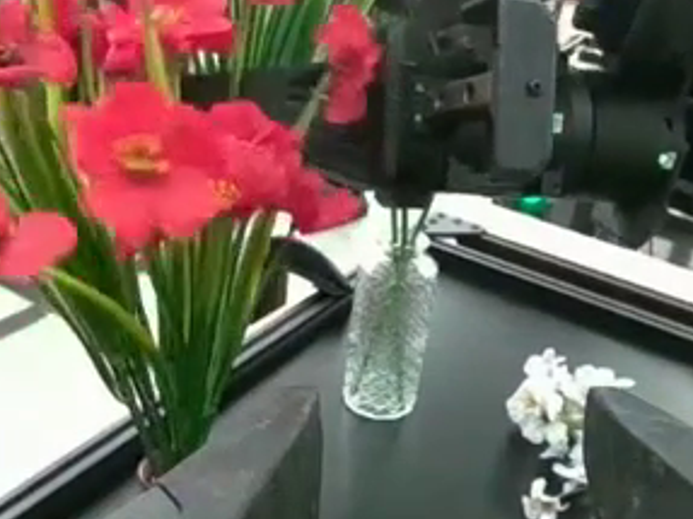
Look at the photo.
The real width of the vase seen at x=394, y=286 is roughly 55mm.
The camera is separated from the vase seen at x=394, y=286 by 521mm.
